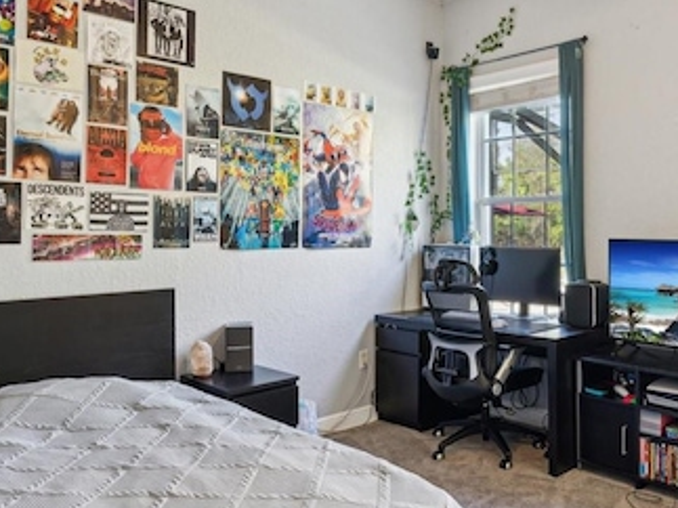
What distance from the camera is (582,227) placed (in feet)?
12.0

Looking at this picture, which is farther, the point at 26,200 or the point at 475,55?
the point at 475,55

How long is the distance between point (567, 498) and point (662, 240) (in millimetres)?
1389

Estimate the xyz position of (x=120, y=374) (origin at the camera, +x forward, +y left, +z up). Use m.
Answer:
(3.23, 1.02, -0.57)

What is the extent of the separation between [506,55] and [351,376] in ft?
7.83

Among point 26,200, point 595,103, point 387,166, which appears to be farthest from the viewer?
point 387,166

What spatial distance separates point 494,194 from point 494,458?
1.84 metres

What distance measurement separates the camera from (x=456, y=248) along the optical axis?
163 inches

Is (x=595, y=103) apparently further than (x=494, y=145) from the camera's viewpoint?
No

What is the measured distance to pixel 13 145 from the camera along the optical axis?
2.96 metres

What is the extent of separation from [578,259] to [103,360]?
104 inches

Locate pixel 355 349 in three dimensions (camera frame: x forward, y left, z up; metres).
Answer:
(4.18, -0.14, -0.62)

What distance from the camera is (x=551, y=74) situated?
152 inches

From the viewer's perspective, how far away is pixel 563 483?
3105mm

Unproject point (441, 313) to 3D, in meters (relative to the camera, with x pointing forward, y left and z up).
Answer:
(3.55, -0.60, -0.34)

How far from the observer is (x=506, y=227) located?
4.29 metres

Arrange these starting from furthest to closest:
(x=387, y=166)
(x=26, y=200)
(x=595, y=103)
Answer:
1. (x=387, y=166)
2. (x=595, y=103)
3. (x=26, y=200)

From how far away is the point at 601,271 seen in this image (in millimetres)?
3629

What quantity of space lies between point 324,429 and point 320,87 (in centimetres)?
214

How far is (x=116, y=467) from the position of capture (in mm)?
1969

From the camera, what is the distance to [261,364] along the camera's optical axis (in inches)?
147

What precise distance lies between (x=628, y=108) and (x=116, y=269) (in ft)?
9.55

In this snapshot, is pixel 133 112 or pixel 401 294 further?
pixel 401 294
